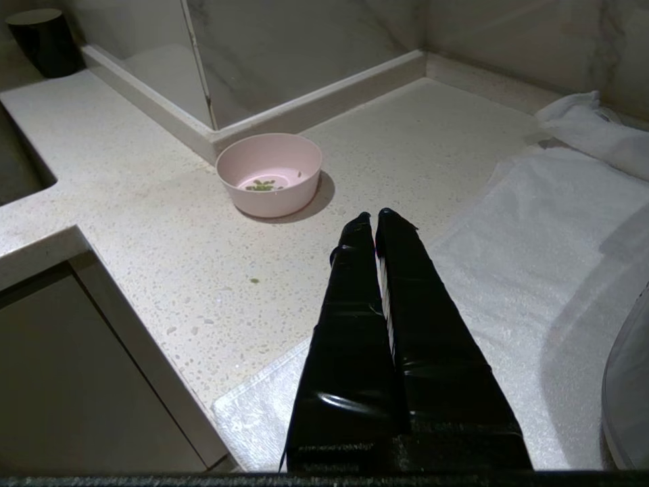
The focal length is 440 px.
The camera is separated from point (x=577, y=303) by 14.4 inches.
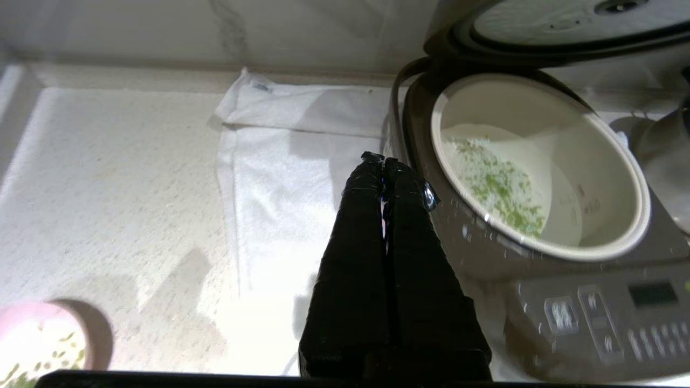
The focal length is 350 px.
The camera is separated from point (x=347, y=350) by 2.6 inches.
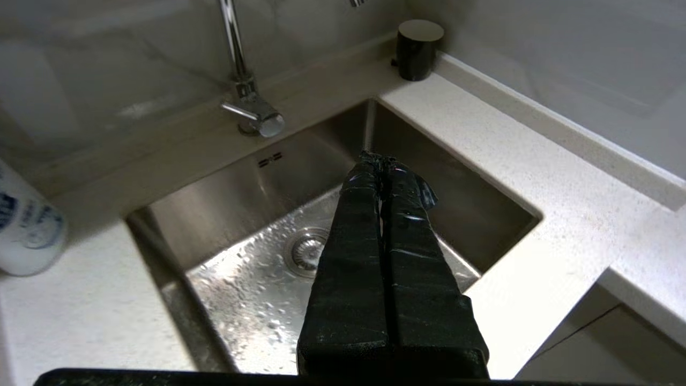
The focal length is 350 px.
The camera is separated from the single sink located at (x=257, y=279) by 26.4 inches.
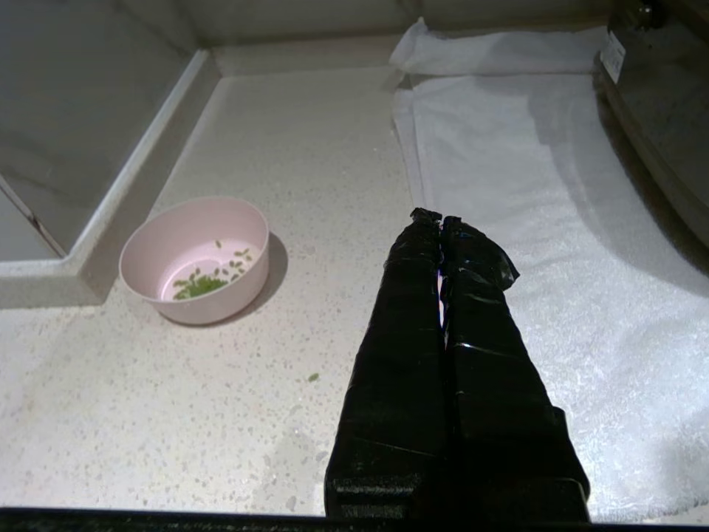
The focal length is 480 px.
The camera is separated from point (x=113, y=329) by 16.1 inches.
